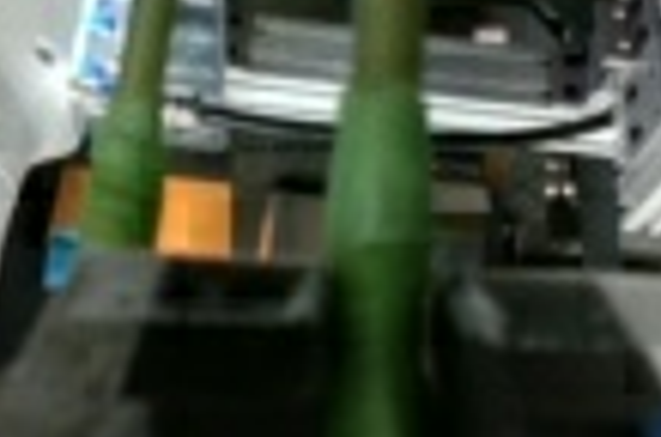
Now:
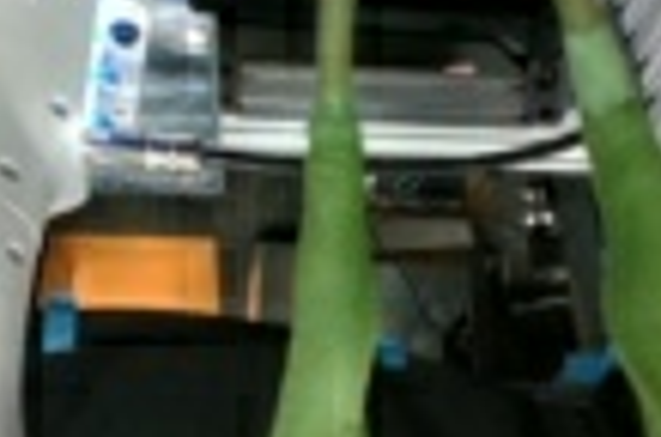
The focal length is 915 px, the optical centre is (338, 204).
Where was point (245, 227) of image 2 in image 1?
[262, 176]
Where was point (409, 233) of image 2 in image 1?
hidden
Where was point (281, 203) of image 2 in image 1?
[300, 154]
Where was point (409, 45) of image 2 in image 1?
[441, 3]
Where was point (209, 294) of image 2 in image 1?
[221, 239]
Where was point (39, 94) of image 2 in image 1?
[23, 37]
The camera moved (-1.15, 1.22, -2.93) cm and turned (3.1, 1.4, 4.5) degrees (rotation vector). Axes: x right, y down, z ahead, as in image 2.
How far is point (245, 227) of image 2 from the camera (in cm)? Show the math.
Match in image 1: (262, 176)
Lens distortion: small
With the camera's turn undone = (262, 176) rotated by (-3.1, -1.4, -4.5) degrees = (239, 232)
Parallax in x = 239 - 245 = -6 px, too small to triangulate
Depth ≈ 221.8 cm
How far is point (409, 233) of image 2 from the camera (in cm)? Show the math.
Match in image 1: hidden, so can't triangulate
Depth ≈ 170.9 cm
